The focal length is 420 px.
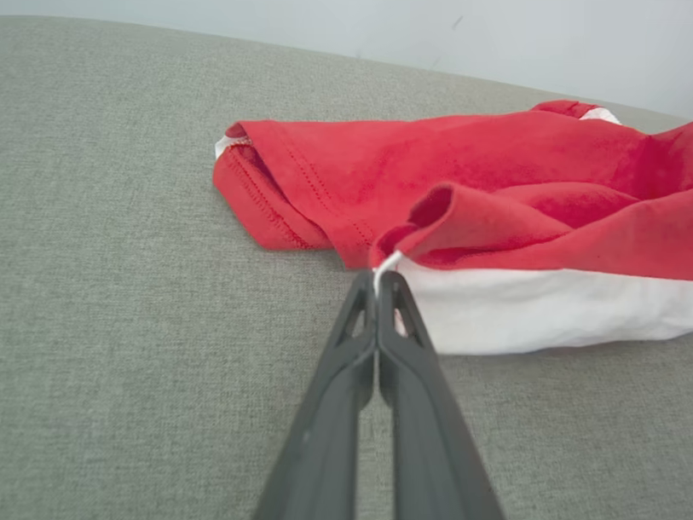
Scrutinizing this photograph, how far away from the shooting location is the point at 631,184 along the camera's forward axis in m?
0.231

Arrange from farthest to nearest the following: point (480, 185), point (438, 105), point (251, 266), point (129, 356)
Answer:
1. point (438, 105)
2. point (480, 185)
3. point (251, 266)
4. point (129, 356)

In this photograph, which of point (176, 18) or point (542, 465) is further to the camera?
point (176, 18)

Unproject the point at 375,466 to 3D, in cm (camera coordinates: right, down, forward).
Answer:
(1.0, 7.1, 14.6)

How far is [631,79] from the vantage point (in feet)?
1.876

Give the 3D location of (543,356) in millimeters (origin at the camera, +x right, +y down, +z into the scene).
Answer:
(86, 42, 179)

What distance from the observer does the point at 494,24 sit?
0.500 m

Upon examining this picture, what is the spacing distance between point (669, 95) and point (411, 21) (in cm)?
43.6

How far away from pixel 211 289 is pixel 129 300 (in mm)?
30

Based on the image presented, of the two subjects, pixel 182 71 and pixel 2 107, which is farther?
pixel 182 71

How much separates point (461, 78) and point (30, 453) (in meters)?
0.383

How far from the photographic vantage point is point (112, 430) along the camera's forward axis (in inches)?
5.52

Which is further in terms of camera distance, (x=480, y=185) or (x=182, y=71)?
(x=182, y=71)

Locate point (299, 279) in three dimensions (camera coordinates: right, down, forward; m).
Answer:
(-0.020, 0.008, 0.181)

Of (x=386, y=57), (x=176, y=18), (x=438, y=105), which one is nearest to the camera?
(x=438, y=105)

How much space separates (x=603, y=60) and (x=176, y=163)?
602 millimetres

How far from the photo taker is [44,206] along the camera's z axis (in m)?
0.187

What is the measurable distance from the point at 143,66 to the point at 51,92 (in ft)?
0.188

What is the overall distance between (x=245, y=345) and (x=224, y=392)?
0.060 ft

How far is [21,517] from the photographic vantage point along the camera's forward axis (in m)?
0.125

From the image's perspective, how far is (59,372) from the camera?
0.147 metres

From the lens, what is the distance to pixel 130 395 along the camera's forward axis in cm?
14.7

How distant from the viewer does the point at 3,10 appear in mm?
447
